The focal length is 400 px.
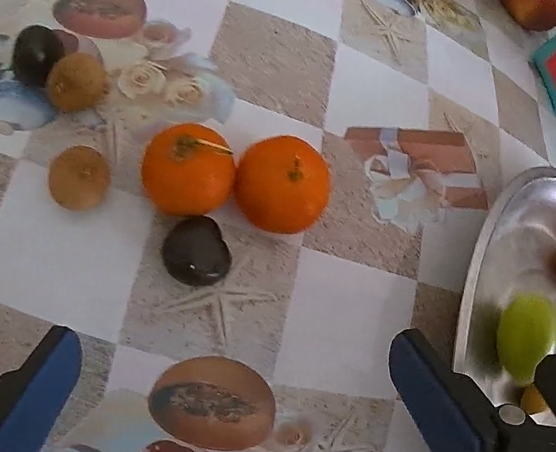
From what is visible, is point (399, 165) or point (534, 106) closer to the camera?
point (399, 165)

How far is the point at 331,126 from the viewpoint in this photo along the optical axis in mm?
198

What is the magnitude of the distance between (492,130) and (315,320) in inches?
7.30

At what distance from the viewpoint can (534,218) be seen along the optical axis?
233 millimetres

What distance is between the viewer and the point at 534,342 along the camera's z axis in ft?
0.580

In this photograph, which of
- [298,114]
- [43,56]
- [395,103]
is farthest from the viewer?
[395,103]

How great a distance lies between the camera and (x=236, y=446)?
5.83 inches

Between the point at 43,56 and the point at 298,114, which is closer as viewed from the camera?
the point at 43,56

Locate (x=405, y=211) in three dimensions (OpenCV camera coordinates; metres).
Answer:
(0.067, -0.007, 0.202)

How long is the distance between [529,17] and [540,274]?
25.4cm

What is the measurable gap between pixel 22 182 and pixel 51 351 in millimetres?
93

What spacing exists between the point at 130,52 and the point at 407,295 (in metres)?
0.184

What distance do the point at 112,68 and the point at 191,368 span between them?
142mm

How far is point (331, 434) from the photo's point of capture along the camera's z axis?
0.163 meters

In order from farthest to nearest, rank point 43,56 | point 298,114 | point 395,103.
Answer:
point 395,103 → point 298,114 → point 43,56

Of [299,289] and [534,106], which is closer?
[299,289]

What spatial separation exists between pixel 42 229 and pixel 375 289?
0.152 metres

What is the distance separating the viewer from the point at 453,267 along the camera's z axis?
205mm

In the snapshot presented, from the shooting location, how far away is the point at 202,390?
0.150 meters

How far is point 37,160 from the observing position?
147 millimetres

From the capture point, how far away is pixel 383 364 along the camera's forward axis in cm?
17.9

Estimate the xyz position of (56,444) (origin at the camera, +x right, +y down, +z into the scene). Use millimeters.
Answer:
(-85, 89, 123)

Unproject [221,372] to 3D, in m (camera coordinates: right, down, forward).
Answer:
(-0.022, 0.060, 0.154)
